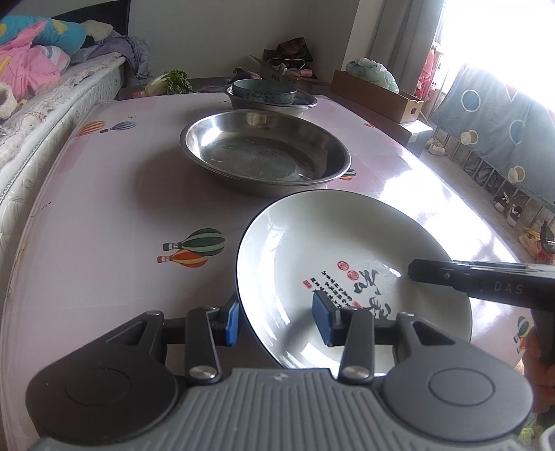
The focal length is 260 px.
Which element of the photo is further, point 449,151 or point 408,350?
point 449,151

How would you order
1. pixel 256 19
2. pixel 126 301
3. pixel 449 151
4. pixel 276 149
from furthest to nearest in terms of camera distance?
pixel 449 151
pixel 256 19
pixel 276 149
pixel 126 301

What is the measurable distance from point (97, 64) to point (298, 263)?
1131 millimetres

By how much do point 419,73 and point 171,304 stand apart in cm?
170.9

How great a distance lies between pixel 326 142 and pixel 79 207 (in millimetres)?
308

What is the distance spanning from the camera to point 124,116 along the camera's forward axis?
1.229ft

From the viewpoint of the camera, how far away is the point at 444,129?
2.048 metres

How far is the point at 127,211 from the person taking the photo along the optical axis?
8.39 inches

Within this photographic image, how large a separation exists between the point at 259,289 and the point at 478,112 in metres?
2.619

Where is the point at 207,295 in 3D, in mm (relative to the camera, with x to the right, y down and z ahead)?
(-50, 41, 173)

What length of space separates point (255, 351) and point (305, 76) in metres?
1.811

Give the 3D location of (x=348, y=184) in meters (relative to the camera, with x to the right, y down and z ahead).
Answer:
(0.086, -0.066, 0.313)

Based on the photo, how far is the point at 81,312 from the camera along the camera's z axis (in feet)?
0.451

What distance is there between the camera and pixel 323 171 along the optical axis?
30.1 centimetres

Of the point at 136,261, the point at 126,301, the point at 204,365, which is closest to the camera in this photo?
the point at 204,365

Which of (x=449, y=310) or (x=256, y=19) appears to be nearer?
(x=449, y=310)

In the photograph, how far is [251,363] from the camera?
5.55 inches

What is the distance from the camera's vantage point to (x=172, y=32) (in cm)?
126.2

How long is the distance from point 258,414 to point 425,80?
119.68 inches

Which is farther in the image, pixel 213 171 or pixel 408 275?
pixel 213 171

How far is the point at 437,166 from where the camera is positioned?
1.859 m

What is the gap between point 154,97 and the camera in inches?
18.35

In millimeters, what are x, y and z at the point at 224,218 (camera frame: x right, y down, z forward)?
(-50, -17, 230)
